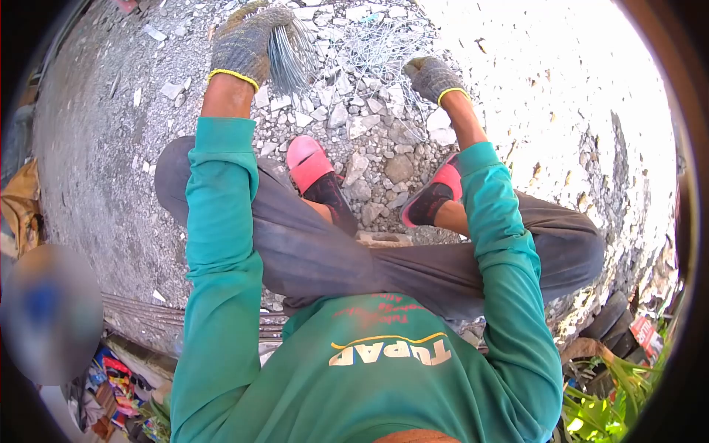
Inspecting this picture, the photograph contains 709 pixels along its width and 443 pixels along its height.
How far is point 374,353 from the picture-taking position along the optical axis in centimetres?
22.1

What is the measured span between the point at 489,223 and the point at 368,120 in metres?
0.446

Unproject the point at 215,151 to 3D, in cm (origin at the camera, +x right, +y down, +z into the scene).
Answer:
(-13.5, -7.7, 19.9)

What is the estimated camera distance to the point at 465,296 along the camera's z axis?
0.336 m

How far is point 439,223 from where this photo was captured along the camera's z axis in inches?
21.60

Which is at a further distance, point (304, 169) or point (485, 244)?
point (304, 169)

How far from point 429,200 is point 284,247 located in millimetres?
409

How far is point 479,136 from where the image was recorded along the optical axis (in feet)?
0.949

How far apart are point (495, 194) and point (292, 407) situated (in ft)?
1.181

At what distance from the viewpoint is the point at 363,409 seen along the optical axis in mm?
146

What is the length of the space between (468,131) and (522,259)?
0.672 feet

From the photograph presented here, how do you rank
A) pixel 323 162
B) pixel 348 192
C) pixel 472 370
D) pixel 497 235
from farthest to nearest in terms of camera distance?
1. pixel 348 192
2. pixel 323 162
3. pixel 497 235
4. pixel 472 370

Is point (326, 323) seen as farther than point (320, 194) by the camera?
No

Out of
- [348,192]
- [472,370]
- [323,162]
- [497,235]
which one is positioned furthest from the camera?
[348,192]

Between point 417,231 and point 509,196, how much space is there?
43.6 centimetres

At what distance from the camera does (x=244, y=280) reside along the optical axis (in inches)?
10.02

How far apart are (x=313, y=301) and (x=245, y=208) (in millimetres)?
211

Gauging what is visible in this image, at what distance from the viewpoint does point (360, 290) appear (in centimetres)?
36.1

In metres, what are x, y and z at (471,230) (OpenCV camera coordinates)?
(0.206, 0.007, 0.334)

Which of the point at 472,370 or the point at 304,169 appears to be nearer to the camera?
the point at 472,370

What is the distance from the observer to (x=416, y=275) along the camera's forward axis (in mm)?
356

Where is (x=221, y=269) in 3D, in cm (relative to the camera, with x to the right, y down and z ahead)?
(-15.2, 5.3, 24.5)

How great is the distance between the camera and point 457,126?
309mm
